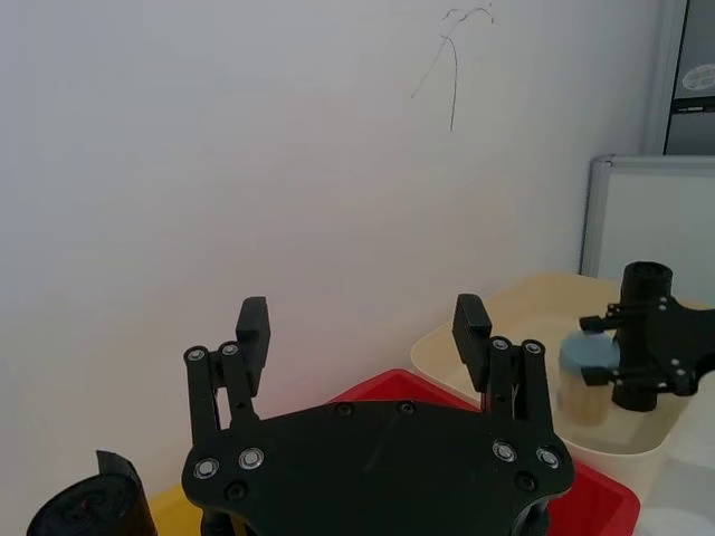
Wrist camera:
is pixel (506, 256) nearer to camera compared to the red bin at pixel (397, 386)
Nope

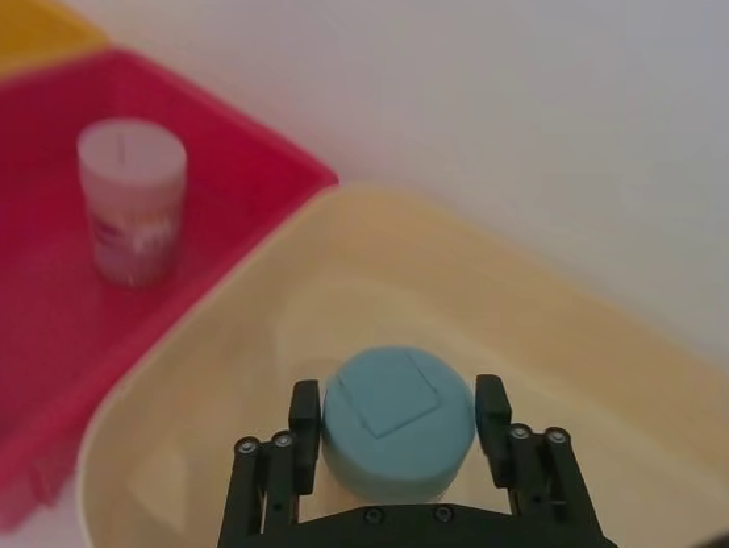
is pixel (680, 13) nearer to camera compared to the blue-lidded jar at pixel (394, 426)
Nope

